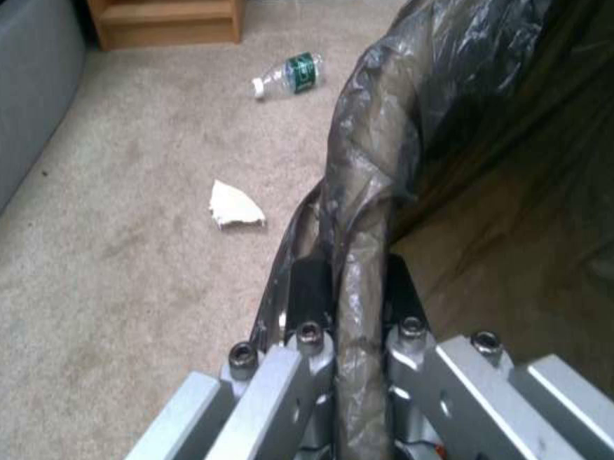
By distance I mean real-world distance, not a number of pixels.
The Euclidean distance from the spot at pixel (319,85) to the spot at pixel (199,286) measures 51.0 cm.
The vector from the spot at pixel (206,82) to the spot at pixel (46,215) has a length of 42.9 cm.
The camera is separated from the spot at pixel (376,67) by 12.6 cm.
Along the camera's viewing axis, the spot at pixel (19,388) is 44.1 cm out.
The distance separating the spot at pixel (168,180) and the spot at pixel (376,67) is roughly 61.0 cm.
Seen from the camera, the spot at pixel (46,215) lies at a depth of 61.0 cm.
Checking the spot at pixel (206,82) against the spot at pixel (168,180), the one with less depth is the spot at pixel (168,180).
